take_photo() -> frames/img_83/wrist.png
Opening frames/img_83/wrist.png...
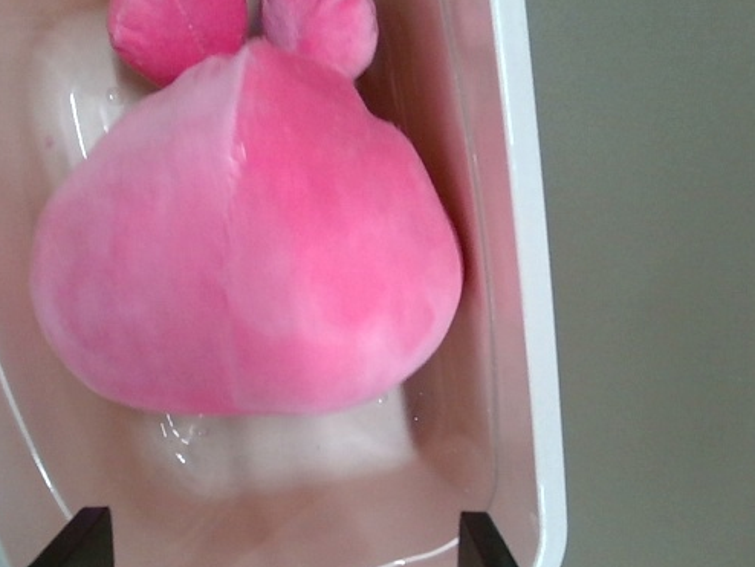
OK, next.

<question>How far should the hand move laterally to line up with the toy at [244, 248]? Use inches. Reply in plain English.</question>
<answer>The arm's lateral step to align the jaws with the toy at [244, 248] is 0.7 inches to the left.</answer>
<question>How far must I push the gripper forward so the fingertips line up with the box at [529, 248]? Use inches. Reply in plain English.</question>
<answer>The fingertips would draw level with the box at [529, 248] after a forward move of 2.2 inches.</answer>
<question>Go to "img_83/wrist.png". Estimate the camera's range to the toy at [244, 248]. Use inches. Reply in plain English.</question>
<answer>The distance from the camera to the toy at [244, 248] comes out to 8.1 inches.</answer>
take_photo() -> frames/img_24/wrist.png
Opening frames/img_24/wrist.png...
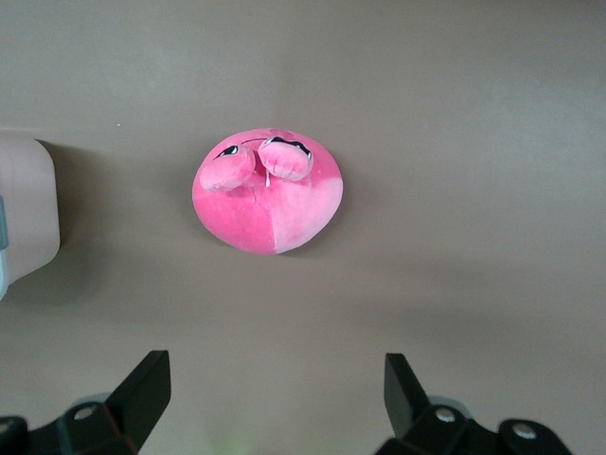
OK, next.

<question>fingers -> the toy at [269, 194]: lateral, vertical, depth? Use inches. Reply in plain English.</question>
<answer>I can touch the toy at [269, 194] with my fingertips by moving 1.0 inches to the left, 2.7 inches up and 9.5 inches forward.</answer>
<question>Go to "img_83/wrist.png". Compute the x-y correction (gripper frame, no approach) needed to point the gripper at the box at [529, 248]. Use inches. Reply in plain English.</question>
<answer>For the TCP to aim directly at the box at [529, 248], the required in-plane correction is 3.3 inches to the right and 3.0 inches up.</answer>
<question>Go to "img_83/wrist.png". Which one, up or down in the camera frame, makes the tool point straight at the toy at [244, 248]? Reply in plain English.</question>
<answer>As shown by the wrist cam, the gripper reaches the toy at [244, 248] in aim by moving up.</answer>
